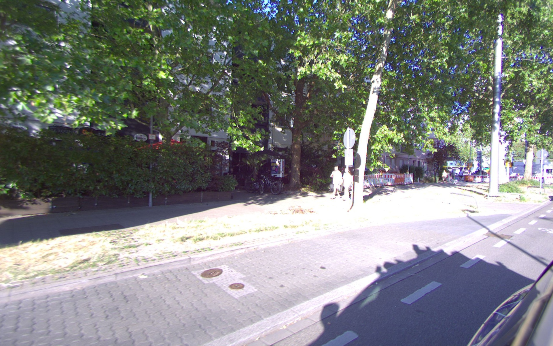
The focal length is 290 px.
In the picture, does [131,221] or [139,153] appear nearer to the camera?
[131,221]

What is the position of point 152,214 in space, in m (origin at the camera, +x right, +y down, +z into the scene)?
(-3.62, 1.31, 8.61)

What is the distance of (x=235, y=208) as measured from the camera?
34.2ft

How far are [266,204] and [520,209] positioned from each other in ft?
31.7

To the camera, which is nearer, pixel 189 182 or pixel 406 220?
pixel 406 220

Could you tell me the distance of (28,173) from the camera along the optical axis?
8214 mm

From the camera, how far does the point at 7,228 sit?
6.49 m

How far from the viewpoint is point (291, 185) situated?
706 inches

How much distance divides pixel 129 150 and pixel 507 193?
19828 mm

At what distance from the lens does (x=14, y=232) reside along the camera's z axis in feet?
20.3

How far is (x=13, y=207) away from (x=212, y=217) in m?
5.48

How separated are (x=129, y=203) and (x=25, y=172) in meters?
3.04

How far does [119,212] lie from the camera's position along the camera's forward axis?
8991mm

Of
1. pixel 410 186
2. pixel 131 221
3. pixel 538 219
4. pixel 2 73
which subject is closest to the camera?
pixel 2 73

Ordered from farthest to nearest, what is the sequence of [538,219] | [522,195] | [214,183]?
[522,195], [214,183], [538,219]

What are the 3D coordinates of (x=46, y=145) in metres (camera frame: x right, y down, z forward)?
(-6.78, -0.70, 8.56)

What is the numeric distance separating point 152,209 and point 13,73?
5.47 metres

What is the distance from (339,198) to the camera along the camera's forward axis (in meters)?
14.1

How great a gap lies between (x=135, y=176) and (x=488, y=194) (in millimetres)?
17287

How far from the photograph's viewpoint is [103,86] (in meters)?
5.60

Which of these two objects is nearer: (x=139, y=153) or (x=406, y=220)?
(x=406, y=220)

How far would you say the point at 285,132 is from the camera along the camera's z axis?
24006 mm

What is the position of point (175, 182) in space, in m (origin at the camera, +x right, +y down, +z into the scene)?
(-3.72, 0.48, 10.94)
